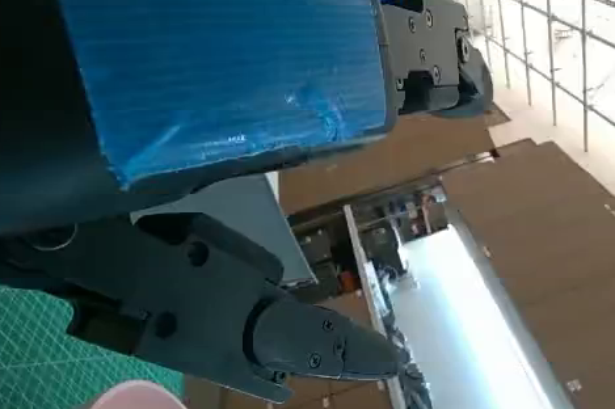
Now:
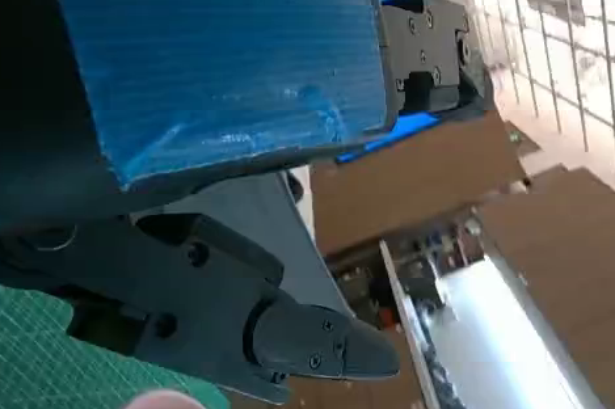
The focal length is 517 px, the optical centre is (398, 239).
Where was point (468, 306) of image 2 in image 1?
[430, 273]
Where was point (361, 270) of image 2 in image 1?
[323, 232]
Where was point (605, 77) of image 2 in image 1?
[579, 52]
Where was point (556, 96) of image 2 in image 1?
[529, 67]
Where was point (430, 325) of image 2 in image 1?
[391, 291]
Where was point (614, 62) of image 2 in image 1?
[589, 37]
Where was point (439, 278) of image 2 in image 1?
[402, 245]
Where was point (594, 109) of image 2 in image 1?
[566, 84]
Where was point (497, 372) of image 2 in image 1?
[455, 341]
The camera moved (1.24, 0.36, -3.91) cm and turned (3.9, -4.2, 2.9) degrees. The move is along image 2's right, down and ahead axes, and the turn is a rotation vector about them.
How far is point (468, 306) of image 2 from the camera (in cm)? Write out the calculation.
Match in image 1: (430, 273)
Lens distortion: small
Without the rotation = (430, 273) rotated by (-3.9, 4.2, -2.9) degrees = (471, 306)
Parallax in x = 471 - 468 = 3 px, too small to triangulate
Depth by eye ≈ 328.5 cm
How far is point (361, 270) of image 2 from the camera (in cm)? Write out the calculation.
Match in image 1: (323, 232)
Lens distortion: small
Without the rotation = (323, 232) rotated by (-3.9, 4.2, -2.9) degrees = (362, 270)
Parallax in x = 362 - 361 = 1 px, too small to triangulate
Depth by eye ≈ 358.0 cm
